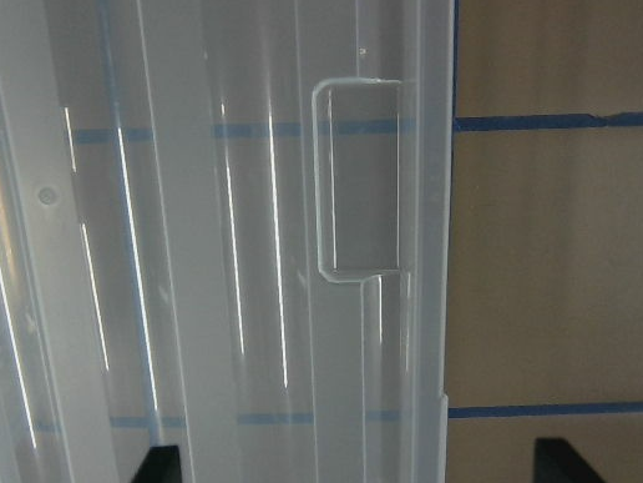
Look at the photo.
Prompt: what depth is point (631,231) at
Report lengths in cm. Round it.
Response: Depth: 45 cm.

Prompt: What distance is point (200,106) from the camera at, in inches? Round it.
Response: Roughly 16 in from the viewpoint.

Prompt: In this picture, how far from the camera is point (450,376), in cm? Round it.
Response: It's roughly 48 cm from the lens.

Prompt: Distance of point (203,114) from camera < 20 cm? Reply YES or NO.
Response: NO.

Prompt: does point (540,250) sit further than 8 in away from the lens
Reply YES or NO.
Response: YES.

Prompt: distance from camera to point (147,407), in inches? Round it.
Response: 19 in, roughly.

